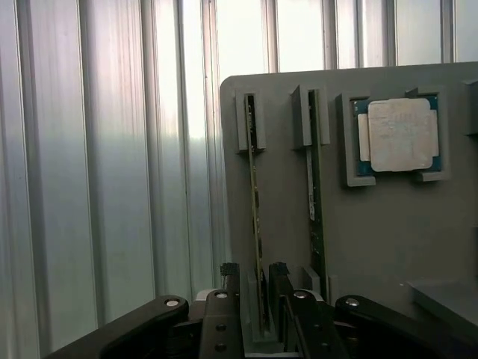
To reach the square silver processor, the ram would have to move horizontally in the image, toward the right.
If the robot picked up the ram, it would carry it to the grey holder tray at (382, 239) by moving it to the right in the frame.
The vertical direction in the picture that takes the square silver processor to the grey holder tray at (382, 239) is down.
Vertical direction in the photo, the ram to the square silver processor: up.
